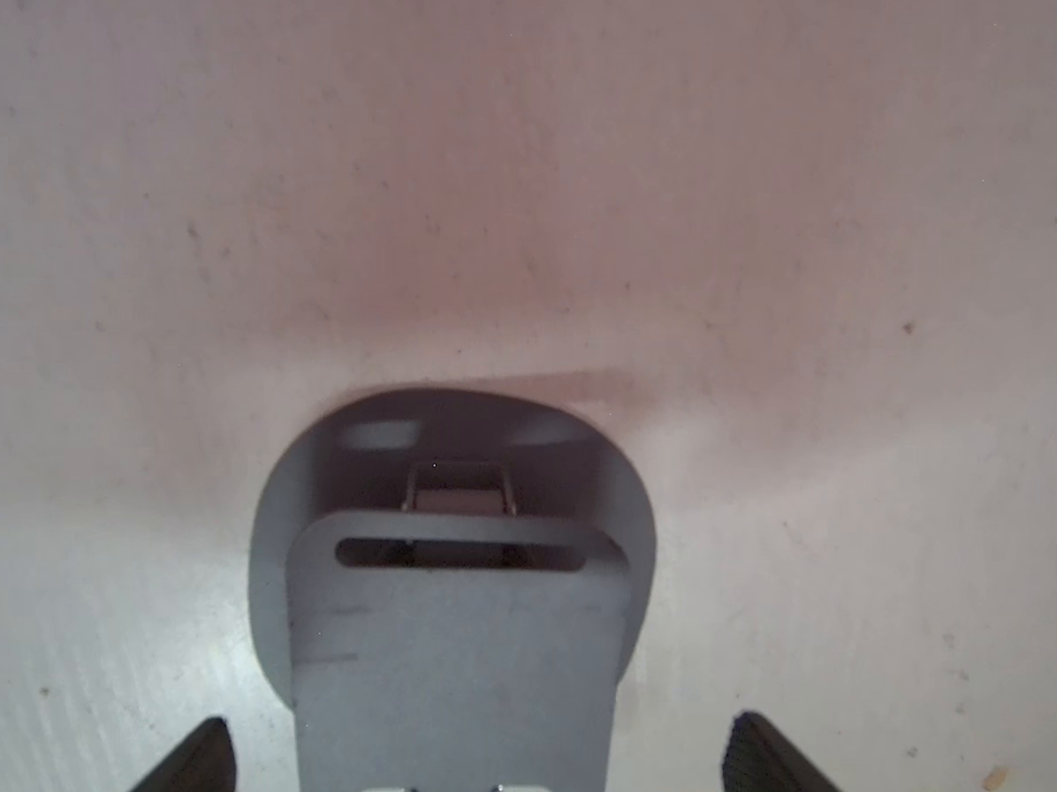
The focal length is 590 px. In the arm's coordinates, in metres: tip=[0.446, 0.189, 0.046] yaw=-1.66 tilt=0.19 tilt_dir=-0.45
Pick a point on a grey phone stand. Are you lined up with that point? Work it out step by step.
Grey phone stand: at (458, 653)
Where the gripper would land: (486, 684)
Gap right in the picture ≈ -0.005 m
Gap up in the picture ≈ 0.007 m
Picture right, in the arm's axes = (cos(yaw), sin(yaw)) = (cos(-1.66), sin(-1.66)) = (-0.089, -0.996)
Picture up, in the arm's axes = (-sin(yaw), cos(yaw)) = (0.996, -0.089)
Move = gap right × picture right + gap up × picture up = -0.005 × (-0.089, -0.996) + 0.007 × (0.996, -0.089) = (0.007, 0.004) m
Target = tip + move = (0.446, 0.189) + (0.007, 0.004) = (0.453, 0.193) m
Length of the move = √(0.007² + 0.004²) = 0.008 m
Lined up (within 0.02 m)? 0.008 < 0.02, so yes
